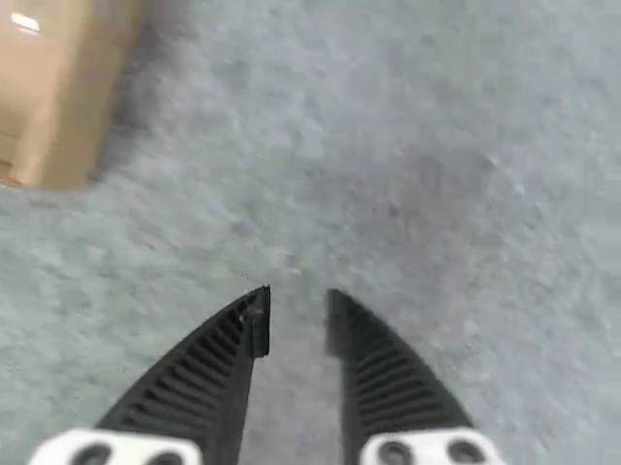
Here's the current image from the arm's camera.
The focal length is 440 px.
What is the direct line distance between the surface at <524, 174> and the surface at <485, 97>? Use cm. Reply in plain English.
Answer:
My estimate is 4.3cm.
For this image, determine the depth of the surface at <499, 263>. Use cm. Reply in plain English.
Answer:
It's 22.2cm away.
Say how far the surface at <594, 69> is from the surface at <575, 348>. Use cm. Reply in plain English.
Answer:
Somewhere around 14.4cm.
